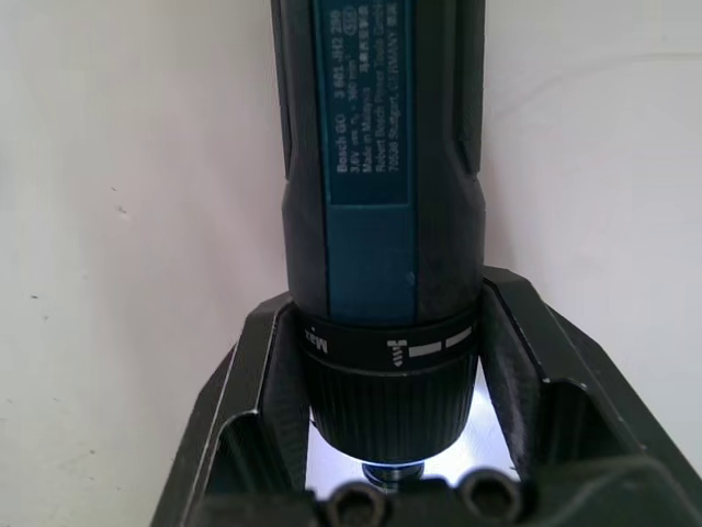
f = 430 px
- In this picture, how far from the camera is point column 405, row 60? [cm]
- 6.1 centimetres.
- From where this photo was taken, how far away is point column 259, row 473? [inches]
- 2.5 inches.
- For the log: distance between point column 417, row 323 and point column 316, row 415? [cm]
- 3.3 centimetres.
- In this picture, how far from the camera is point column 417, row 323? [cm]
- 7.1 centimetres.
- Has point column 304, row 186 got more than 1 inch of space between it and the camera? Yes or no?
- Yes.
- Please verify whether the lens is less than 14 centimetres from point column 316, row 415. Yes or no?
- Yes.
